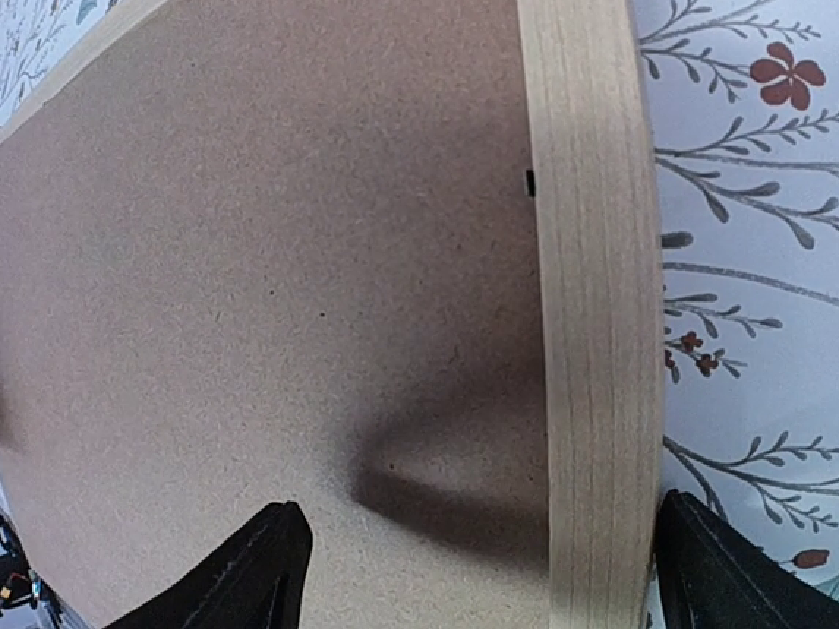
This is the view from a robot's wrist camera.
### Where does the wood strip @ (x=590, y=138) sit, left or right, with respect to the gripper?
right

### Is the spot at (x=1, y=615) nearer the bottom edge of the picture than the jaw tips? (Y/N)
Y

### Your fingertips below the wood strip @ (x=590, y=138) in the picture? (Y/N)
Y

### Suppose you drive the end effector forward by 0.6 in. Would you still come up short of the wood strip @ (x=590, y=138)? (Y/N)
Y

